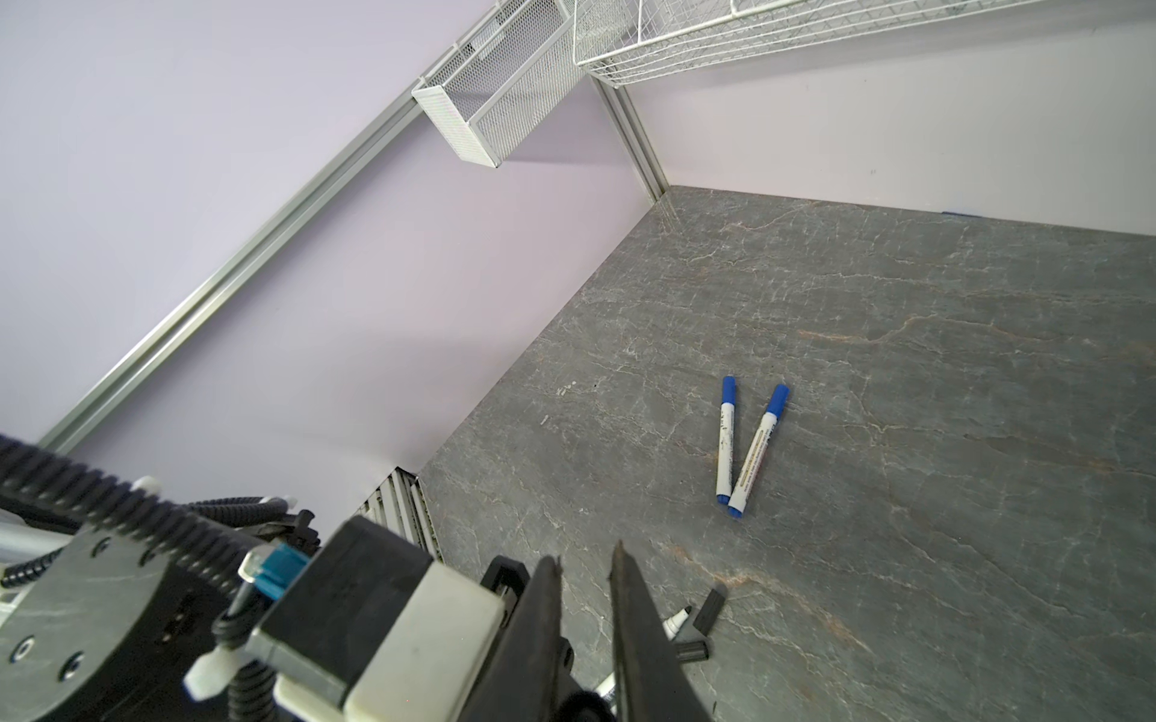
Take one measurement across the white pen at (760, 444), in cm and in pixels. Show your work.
Real size ≈ 13.9 cm
Opposite edges: (732, 515), (784, 385)
Apparent size = sqrt((784 - 732)^2 + (515 - 385)^2) = 140 px
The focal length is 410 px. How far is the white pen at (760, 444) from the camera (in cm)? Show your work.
Depth = focal length * real size / apparent size = 410 * 13.9 / 140 = 40.7 cm
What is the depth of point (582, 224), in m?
0.766
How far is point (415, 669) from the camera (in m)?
0.085
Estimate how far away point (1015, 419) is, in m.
0.322
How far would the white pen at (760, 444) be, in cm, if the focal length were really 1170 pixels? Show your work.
Depth = focal length * real size / apparent size = 1170 * 13.9 / 140 = 116.2 cm
